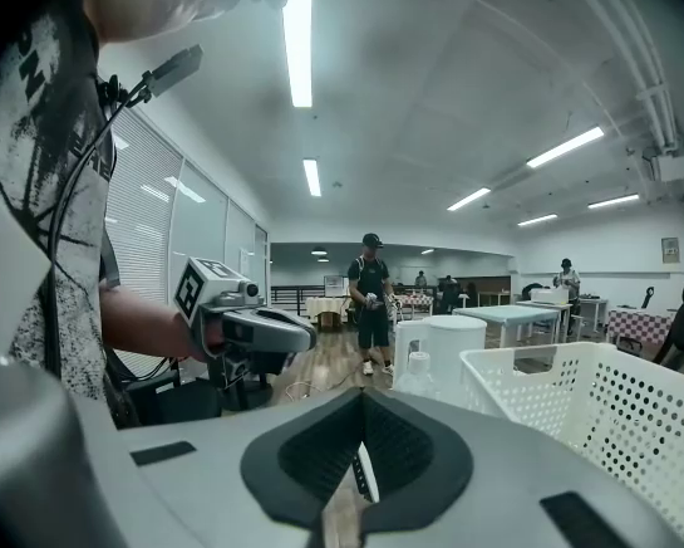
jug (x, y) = (453,342)
